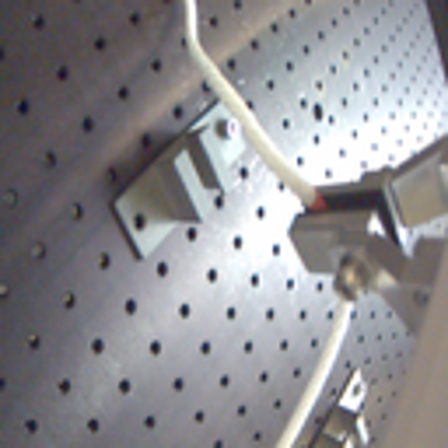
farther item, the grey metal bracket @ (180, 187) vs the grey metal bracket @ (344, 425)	The grey metal bracket @ (344, 425).
